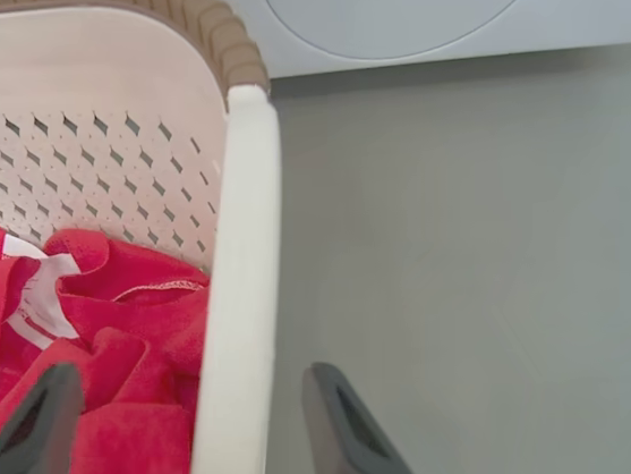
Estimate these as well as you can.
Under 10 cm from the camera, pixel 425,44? No.
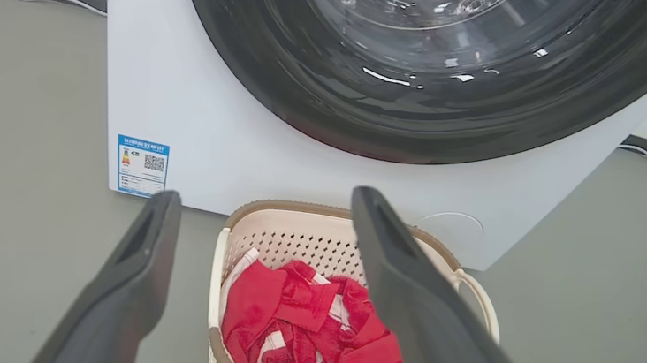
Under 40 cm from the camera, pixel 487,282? No.
